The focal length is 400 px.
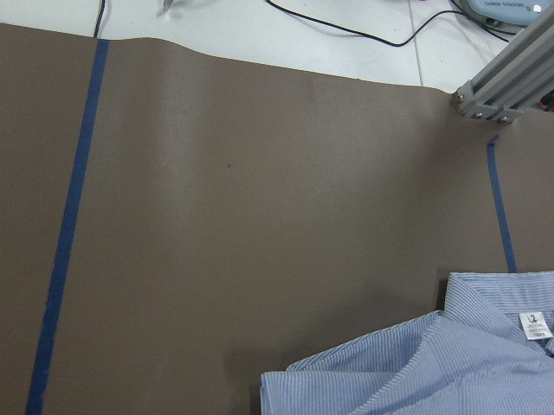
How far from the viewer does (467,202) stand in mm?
399

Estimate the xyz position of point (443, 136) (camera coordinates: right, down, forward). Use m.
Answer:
(0.174, -0.077, 0.422)

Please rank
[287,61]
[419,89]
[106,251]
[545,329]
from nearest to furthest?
[106,251] < [545,329] < [419,89] < [287,61]

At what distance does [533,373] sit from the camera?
1.109ft

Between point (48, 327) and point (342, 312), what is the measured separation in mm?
218

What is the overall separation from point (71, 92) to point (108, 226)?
0.126m

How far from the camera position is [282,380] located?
0.292 metres

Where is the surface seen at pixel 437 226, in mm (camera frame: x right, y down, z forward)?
(152, 16, 382)

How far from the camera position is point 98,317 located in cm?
28.8

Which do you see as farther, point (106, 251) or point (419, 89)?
point (419, 89)

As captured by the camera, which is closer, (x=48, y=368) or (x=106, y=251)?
(x=48, y=368)

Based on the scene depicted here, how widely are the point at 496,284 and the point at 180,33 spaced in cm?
46.4

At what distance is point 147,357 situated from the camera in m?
0.286

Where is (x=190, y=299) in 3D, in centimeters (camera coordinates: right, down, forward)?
(-6.6, 6.8, 30.7)

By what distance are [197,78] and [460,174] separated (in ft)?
0.906

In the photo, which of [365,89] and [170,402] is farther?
[365,89]

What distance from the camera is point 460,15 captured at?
0.664 m

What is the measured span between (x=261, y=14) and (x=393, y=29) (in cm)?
20.5

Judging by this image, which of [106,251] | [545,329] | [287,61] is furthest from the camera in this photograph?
[287,61]

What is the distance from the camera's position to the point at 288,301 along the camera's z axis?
12.76 inches

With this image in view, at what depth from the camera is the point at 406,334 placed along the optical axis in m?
0.335

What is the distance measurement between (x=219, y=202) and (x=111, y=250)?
92 millimetres

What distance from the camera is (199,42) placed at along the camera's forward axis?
51.8 centimetres
